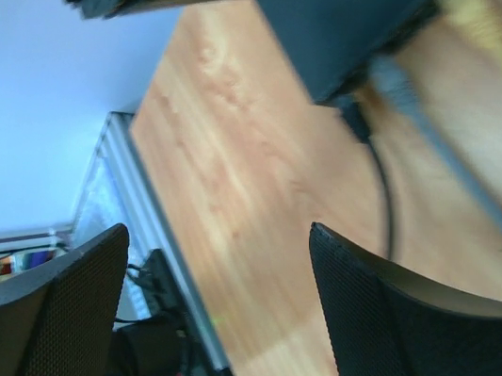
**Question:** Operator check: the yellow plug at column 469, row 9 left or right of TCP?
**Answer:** Right.

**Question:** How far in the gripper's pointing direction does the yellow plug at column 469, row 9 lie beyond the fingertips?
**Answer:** 93 millimeters.

